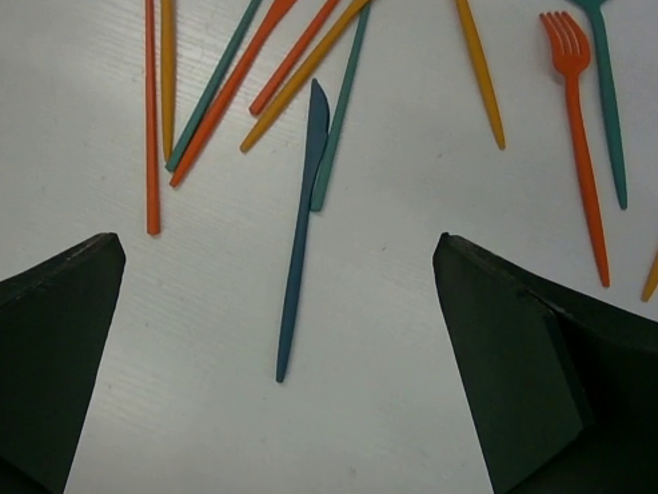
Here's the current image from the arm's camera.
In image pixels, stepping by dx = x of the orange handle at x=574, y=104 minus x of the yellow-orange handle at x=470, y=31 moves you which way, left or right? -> right
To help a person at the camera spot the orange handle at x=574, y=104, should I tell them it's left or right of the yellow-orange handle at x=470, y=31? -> right
